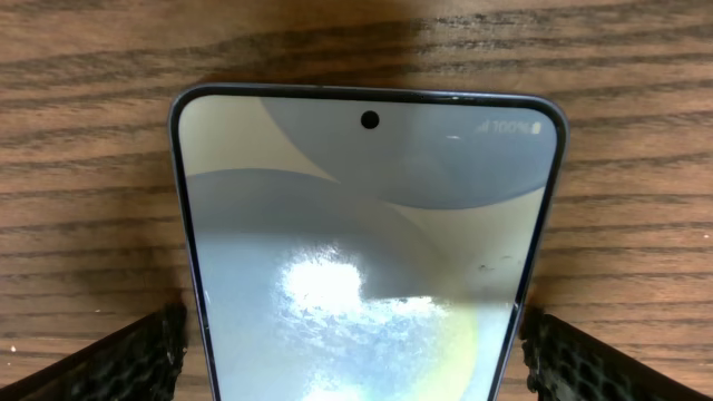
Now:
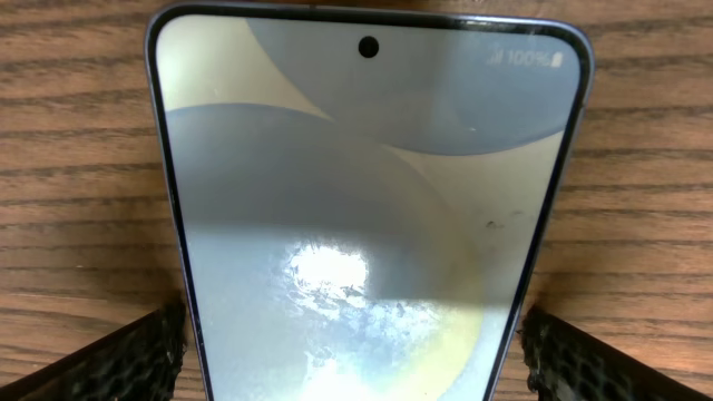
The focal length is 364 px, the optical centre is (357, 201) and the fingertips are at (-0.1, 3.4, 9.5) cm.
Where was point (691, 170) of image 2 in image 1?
[660, 212]
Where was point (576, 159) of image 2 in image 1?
[558, 205]
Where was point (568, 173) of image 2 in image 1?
[552, 217]
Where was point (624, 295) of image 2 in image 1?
[607, 323]
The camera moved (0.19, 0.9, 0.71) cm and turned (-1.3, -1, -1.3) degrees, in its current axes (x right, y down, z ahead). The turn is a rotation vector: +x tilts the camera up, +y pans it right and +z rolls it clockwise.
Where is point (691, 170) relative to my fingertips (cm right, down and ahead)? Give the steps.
Match in image 1: (660, 212)
Lens distortion: small
Without the rotation = (660, 212) rotated by (1.3, 1, 1.3) degrees = (670, 211)
Disparity in y = 211 − 170 = 41 px
Pixels from centre = 211 − 201 = 10 px
Depth = (focal length × move down − pixels from centre × move ahead) / disparity = (364 × 0.9 − 10 × 0.71) / 41 = (327.6 − 7.1) / 41 = 320.5 / 41 = 7.8 cm
Right of the camera = (x − centre x) × depth / focal length = (691 − 357) × 7.8 / 364 = 7.2 cm
Down from the camera = (y − centre y) × depth / focal length = (170 − 201) × 7.8 / 364 = -0.7 cm
Offset = (right, down, depth) − fingertips = (7.2, -0.7, 7.8) − (-0.1, 3.4, 9.5) = (7.3, -4.1, -1.7) cm
Is that point where the fingertips would close? no
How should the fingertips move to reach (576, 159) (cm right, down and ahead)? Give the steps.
Match in image 1: (558, 205)
Lens distortion: small
Without the rotation = (558, 205) rotated by (1.3, 1, 1.3) degrees = (566, 201)
Disparity in y = 201 − 159 = 42 px
Pixels from centre = 201 − 201 = 0 px
Depth = (focal length × move down − pixels from centre × move ahead) / disparity = (364 × 0.9 − 0 × 0.71) / 42 = (327.6 − 0) / 42 = 327.6 / 42 = 7.8 cm
Right of the camera = (x − centre x) × depth / focal length = (576 − 357) × 7.8 / 364 = 4.7 cm
Down from the camera = (y − centre y) × depth / focal length = (159 − 201) × 7.8 / 364 = -0.9 cm
Offset = (right, down, depth) − fingertips = (4.7, -0.9, 7.8) − (-0.1, 3.4, 9.5) = (4.8, -4.3, -1.7) cm
Is that point where the fingertips would close? no
